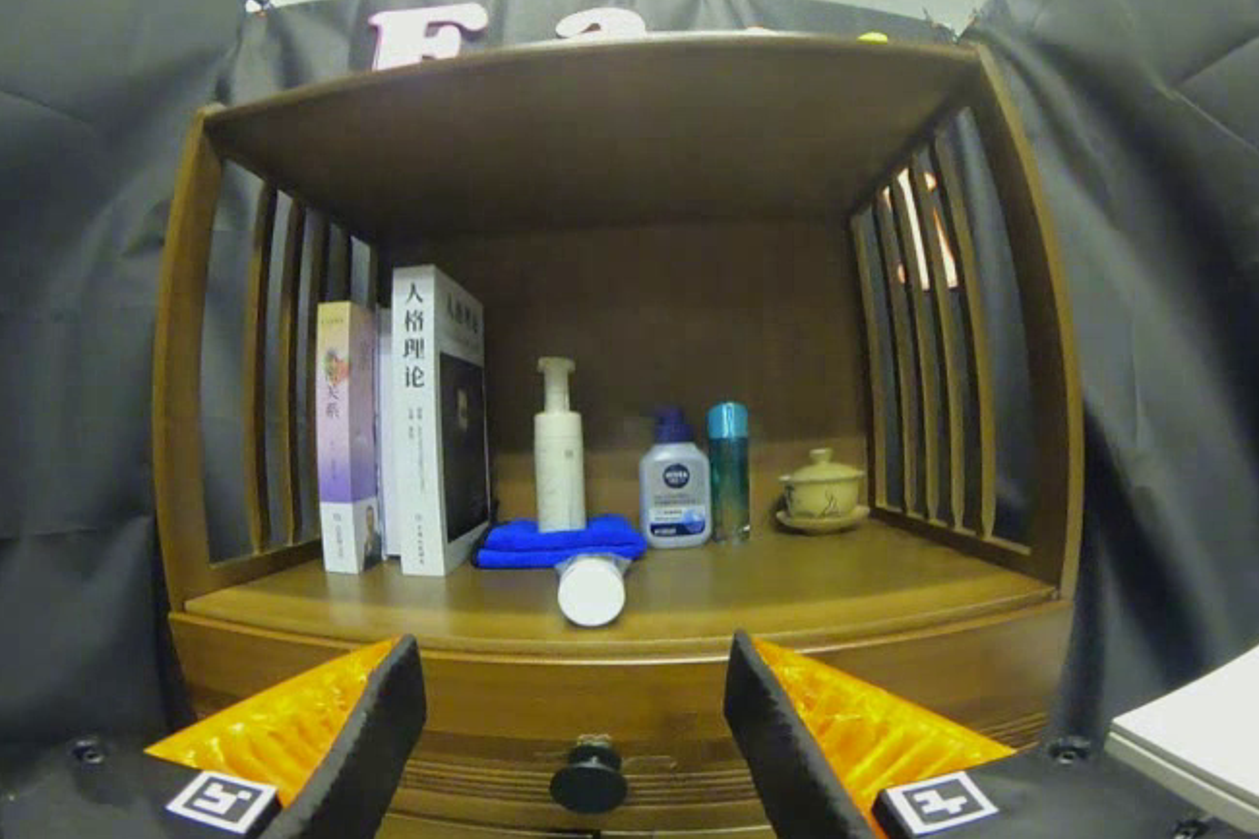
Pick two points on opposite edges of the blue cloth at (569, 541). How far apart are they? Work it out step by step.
True size ≈ 13.4 cm
Edges: (476, 548), (646, 537)
Apparent size = √((646 - 476)² + (548 - 537)²) = 170 px
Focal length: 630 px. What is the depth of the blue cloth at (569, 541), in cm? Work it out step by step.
Distance = focal length · true size / apparent size = 630 · 13.4 / 170 = 49.7 cm
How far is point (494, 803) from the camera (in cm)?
27.5
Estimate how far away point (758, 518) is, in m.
0.617
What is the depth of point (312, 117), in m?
0.383
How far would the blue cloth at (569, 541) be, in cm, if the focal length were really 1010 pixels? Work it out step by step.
Distance = focal length · true size / apparent size = 1010 · 13.4 / 170 = 79.6 cm
